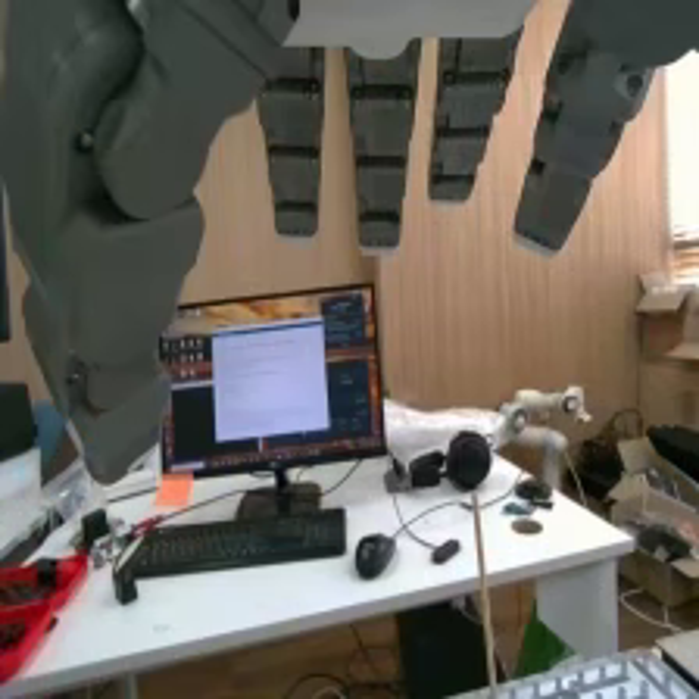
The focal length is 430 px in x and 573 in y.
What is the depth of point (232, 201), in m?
2.717
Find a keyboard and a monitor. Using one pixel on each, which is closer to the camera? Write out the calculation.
Keyboard: at (185, 550), depth ≈ 86.3 cm
Monitor: at (276, 385), depth ≈ 104.4 cm
Depths: 86.3 < 104.4
Closer: keyboard
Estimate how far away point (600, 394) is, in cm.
302.8
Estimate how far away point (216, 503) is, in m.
1.102
